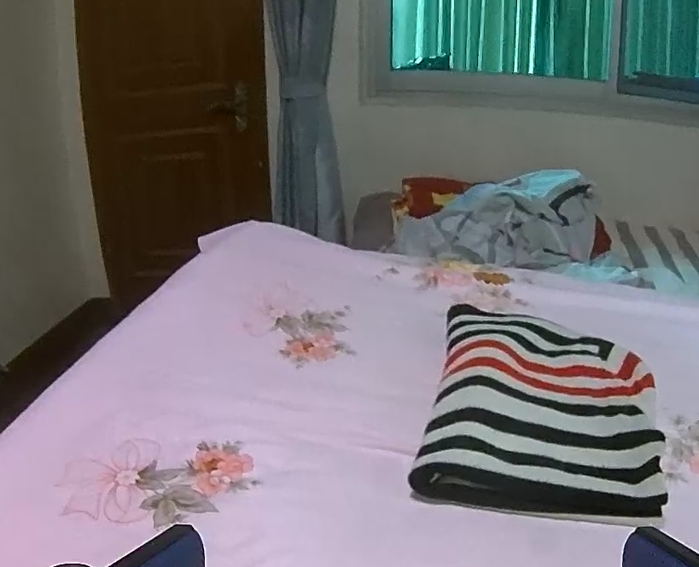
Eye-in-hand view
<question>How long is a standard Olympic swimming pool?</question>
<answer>A standard Olympic swimming pool is 50 metres long.</answer>
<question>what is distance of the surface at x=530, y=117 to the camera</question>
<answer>~2.07 m.</answer>
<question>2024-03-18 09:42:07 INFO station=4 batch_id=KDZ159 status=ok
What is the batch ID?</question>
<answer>The batch ID is KDZ159.</answer>
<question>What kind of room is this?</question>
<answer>It looks like a bedroom, with a large cloth-covered surface in front and a door and window behind.</answer>
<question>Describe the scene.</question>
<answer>A folded knitted item with black, white and red stripes lies on a pink floral sheet. Behind it are a pile of rumpled fabric, a brown door, a grey tied curtain and a window with green drapery showing through it. Two dark gripper tips show at the bottom edge.</answer>
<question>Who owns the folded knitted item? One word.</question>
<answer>Unknown</answer>
